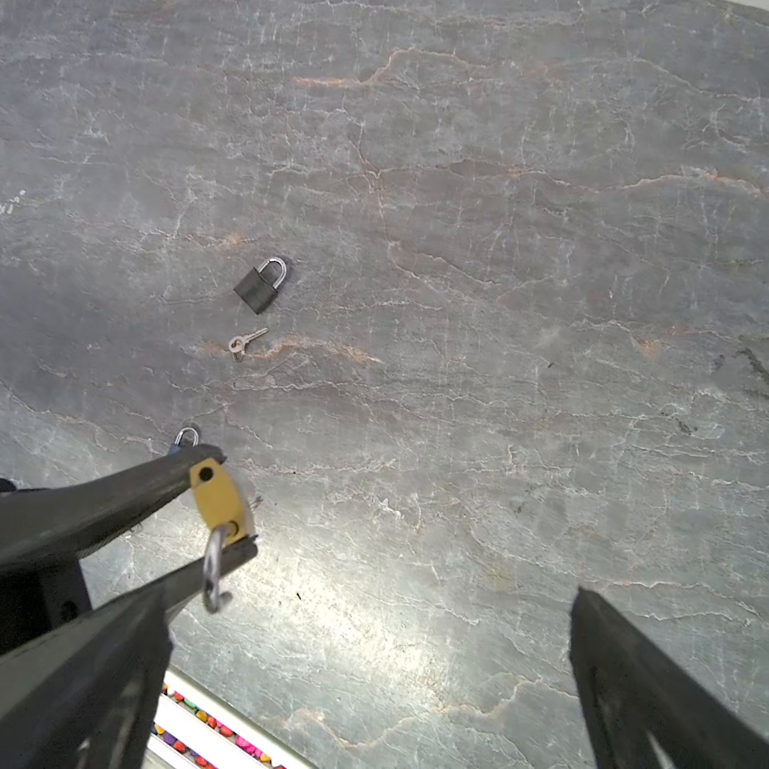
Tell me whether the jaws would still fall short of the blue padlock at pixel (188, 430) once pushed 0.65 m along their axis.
nope
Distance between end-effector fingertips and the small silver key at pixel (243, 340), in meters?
From the fingertips, the distance to the small silver key at pixel (243, 340) comes to 0.340 m.
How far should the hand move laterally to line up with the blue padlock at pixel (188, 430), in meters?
The lateral shift required before the jaws line up with the blue padlock at pixel (188, 430) is 0.163 m left.
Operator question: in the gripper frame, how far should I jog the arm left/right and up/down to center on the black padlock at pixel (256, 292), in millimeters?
To center the black padlock at pixel (256, 292) on the tool axis, the gripper moves 99 mm left and 32 mm down.
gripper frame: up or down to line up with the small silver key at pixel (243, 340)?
For pointing at the small silver key at pixel (243, 340), the required vertical shift in the gripper frame is down.
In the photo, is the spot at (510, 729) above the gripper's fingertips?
Nope.
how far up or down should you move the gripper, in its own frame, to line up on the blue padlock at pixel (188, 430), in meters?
In the gripper frame, the vertical correction needed to align with the blue padlock at pixel (188, 430) is 0.140 m down.
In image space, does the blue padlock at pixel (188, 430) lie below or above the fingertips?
In the 2D image, the blue padlock at pixel (188, 430) is above the fingertips.
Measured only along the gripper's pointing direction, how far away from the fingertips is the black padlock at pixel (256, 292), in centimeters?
The approach-axis offset between the TCP and the black padlock at pixel (256, 292) is 32.7 cm.
